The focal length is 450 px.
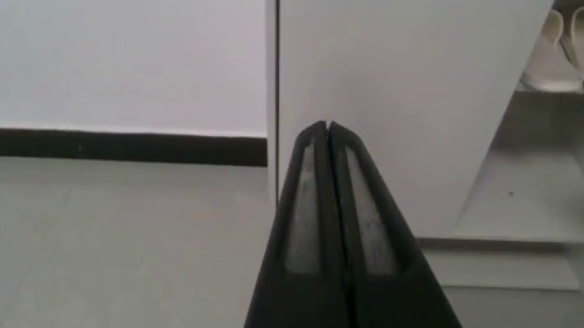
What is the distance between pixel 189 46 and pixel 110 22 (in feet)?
0.452

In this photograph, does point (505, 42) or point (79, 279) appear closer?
point (505, 42)

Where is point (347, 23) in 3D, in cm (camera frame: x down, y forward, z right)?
(-14.0, 44.1, 5.5)

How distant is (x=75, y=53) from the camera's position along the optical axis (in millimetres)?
791

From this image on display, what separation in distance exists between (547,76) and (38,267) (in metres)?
0.860

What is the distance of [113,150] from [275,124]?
52.4 cm

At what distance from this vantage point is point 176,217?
858 millimetres

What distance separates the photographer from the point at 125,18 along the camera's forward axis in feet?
2.457

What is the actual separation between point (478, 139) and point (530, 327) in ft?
1.398

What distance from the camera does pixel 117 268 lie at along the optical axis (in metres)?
0.788

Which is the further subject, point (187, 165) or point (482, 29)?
point (187, 165)

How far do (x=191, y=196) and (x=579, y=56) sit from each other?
0.694 m

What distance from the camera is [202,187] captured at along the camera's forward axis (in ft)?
2.968

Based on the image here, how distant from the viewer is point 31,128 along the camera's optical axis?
2.946 feet

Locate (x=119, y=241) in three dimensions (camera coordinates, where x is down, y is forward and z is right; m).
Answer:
(0.144, 0.823, -0.324)

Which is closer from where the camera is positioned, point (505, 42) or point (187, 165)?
point (505, 42)

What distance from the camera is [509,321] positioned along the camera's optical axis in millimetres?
773

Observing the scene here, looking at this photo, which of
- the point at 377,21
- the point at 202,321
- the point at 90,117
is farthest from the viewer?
the point at 90,117

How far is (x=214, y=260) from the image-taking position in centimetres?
80.4

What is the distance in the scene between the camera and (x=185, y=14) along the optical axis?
74.1cm

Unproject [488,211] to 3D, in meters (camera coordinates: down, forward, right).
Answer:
(0.078, 0.723, 0.318)

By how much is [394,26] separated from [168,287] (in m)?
0.576

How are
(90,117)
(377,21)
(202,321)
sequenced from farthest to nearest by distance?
(90,117), (202,321), (377,21)
